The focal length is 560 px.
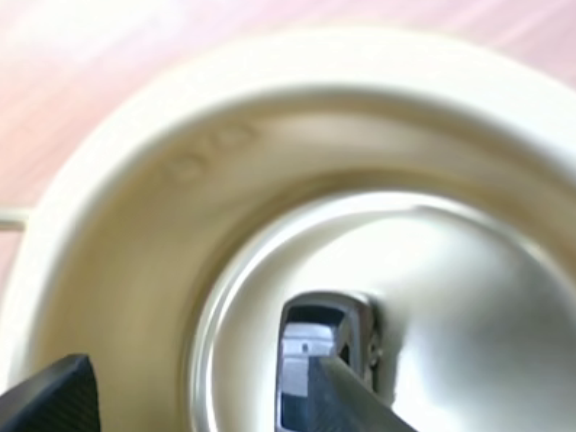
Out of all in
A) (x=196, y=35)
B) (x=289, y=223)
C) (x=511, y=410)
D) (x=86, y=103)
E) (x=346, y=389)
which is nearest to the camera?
(x=346, y=389)

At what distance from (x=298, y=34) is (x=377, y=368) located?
105 millimetres

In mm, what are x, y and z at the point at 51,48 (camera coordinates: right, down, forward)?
(-98, -70, 229)

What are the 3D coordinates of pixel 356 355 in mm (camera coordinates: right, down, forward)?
(18, 36, 146)

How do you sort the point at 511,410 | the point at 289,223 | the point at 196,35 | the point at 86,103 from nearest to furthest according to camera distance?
the point at 511,410 → the point at 289,223 → the point at 196,35 → the point at 86,103

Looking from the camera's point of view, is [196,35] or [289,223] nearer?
[289,223]

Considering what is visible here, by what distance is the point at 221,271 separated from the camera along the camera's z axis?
7.12 inches

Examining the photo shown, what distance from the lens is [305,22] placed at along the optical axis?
0.18 metres

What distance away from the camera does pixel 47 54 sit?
0.23 m

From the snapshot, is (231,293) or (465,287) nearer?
(465,287)

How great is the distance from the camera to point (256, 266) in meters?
0.18

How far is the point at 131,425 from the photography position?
0.17 meters

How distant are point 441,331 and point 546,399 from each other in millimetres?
30

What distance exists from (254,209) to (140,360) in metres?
0.06

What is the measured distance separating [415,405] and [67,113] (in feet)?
0.56

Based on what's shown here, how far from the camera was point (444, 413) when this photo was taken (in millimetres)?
152

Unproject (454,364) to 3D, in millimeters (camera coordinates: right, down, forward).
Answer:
(44, 40, 151)

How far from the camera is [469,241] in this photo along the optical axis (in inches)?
5.92

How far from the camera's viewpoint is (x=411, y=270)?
0.16 meters

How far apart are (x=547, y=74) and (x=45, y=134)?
7.30 inches

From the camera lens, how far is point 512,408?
145mm

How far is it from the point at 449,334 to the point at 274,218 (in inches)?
2.37
